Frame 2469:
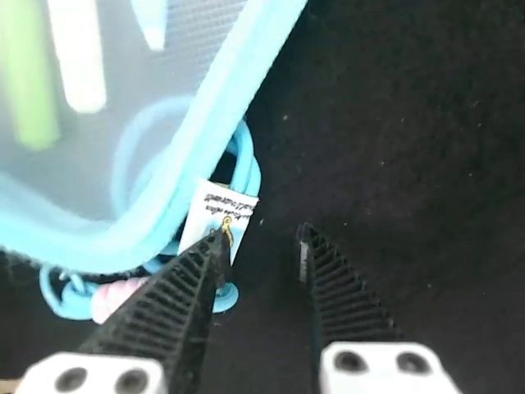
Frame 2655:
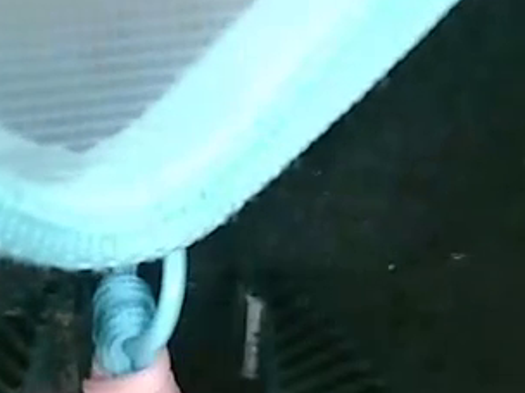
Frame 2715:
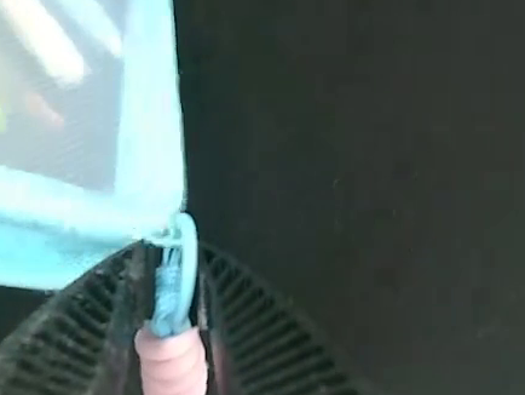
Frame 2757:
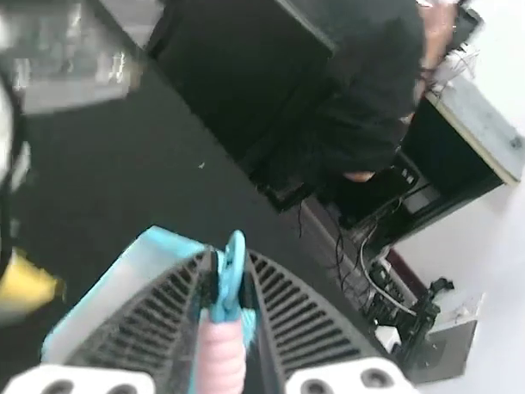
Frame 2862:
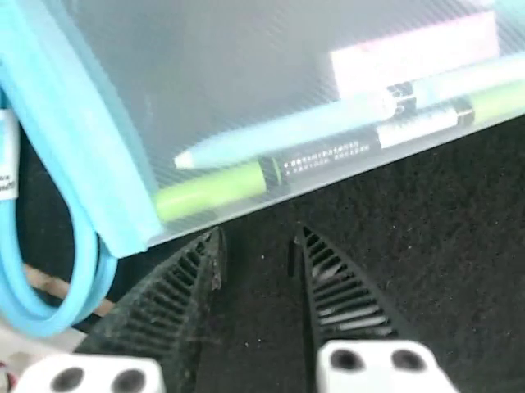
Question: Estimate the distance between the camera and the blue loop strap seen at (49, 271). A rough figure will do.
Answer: ~14 cm

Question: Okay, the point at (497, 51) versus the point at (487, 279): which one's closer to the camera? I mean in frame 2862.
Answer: the point at (497, 51)

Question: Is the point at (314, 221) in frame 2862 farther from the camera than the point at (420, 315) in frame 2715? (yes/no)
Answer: no

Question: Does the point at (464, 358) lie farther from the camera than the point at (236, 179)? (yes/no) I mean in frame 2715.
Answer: yes

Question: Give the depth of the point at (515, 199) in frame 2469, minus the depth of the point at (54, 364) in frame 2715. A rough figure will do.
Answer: 5 cm

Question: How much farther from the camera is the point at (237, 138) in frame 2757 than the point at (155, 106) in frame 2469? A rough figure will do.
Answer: 63 cm

